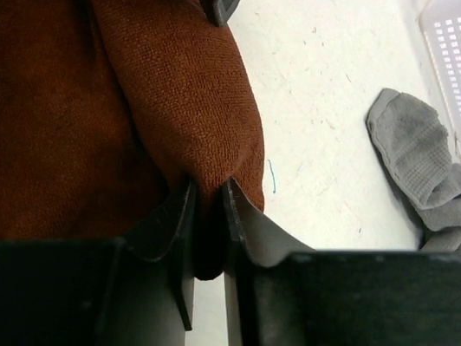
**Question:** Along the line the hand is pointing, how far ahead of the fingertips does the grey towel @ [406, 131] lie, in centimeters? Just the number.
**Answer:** 16.2

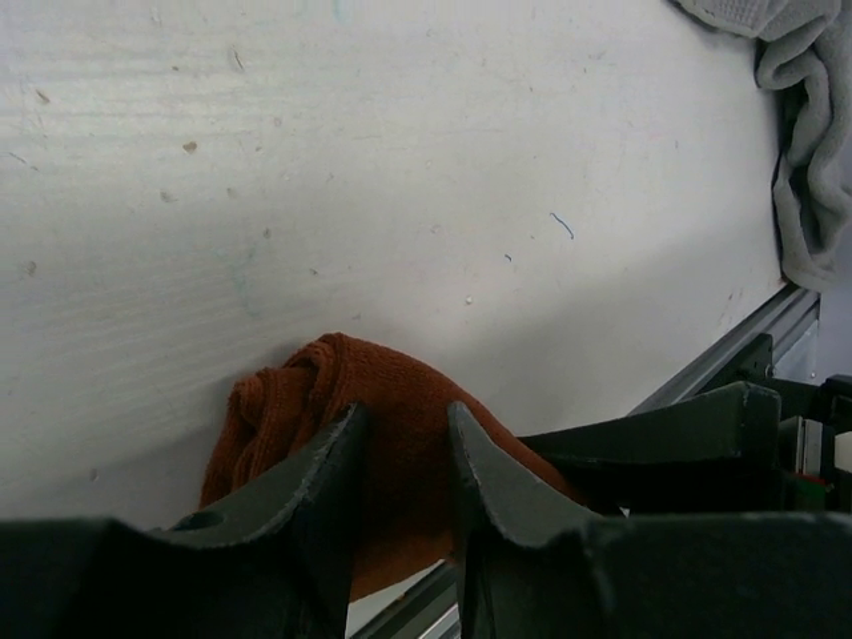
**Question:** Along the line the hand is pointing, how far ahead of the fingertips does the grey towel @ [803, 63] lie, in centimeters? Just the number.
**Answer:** 33.2

